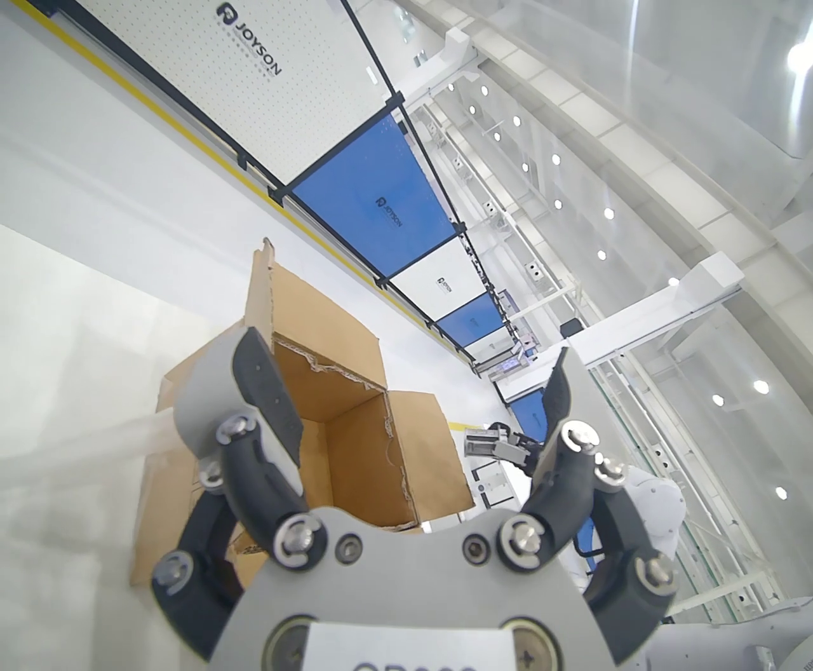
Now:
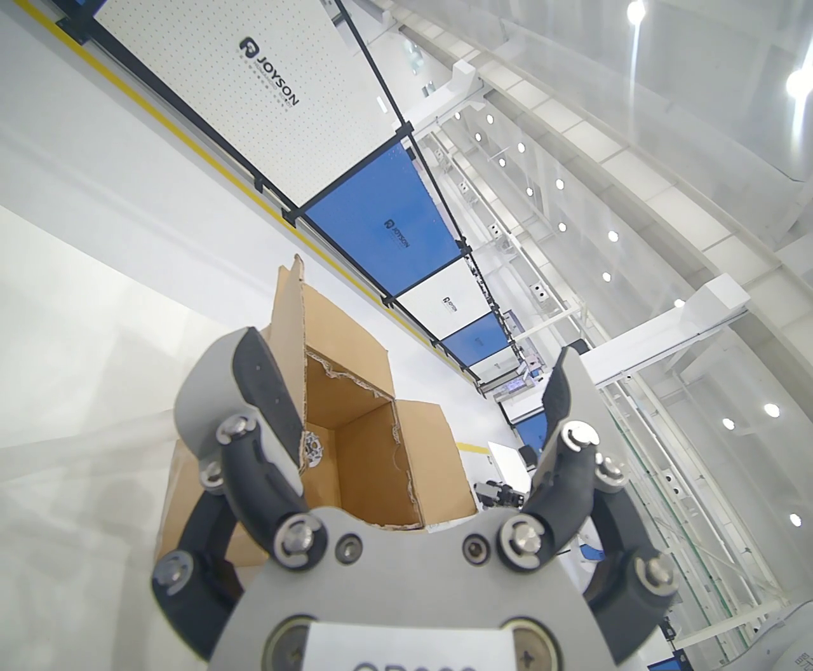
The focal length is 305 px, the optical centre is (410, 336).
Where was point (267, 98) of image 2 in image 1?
[248, 67]
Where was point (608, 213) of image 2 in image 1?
[605, 190]
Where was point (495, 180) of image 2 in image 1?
[490, 155]
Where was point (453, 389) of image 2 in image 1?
[448, 370]
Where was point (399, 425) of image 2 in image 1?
[392, 418]
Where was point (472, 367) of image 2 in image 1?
[467, 348]
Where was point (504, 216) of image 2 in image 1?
[499, 193]
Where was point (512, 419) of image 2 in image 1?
[506, 398]
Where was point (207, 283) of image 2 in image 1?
[190, 267]
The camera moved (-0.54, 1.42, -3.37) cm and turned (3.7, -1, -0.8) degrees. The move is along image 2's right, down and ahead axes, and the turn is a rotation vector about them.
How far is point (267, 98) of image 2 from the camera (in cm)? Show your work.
Match in image 1: (248, 67)
Lens distortion: too large to triangulate
Depth by eye ~ 173.4 cm
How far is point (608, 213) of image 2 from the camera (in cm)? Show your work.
Match in image 1: (605, 190)
Lens distortion: small
Corrected for the turn = (605, 190) rotated by (-3.7, 1, 0.8) degrees = (609, 215)
Shift in y = 215 - 213 = 2 px, too small to triangulate
Depth by eye ~ 588.0 cm
